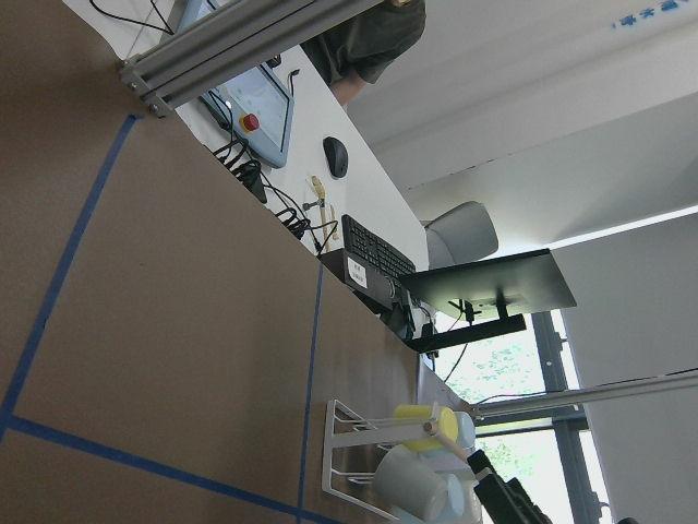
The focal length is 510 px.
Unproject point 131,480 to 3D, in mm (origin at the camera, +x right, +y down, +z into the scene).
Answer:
(-198, 196, 459)

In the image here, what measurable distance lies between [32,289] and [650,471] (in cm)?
243.7

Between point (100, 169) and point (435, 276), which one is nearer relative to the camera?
point (100, 169)

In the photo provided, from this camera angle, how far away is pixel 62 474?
0.41 metres

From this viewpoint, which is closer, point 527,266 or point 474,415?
point 527,266

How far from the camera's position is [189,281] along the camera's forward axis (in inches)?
23.18

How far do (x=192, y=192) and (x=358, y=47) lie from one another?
1.10 metres

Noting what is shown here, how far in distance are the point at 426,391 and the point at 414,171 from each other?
5.115ft

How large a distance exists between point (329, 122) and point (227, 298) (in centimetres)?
82.4

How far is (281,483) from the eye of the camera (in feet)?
2.10

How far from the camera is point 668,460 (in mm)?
2103

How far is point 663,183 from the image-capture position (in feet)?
7.91

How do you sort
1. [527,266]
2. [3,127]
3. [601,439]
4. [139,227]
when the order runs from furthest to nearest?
[601,439], [527,266], [139,227], [3,127]

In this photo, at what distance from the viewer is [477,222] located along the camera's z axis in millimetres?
2382

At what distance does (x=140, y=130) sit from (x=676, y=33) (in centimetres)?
238.5

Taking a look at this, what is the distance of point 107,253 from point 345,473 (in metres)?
0.47

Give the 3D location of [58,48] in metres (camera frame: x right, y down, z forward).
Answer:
(-0.293, -0.217, 0.507)

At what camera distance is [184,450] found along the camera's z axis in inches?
20.51

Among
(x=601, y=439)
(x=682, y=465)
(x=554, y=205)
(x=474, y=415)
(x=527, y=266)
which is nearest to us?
(x=527, y=266)

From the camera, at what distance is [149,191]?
22.43 inches

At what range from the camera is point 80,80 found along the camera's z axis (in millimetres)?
522

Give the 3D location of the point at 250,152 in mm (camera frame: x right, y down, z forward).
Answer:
(-186, -211, 952)
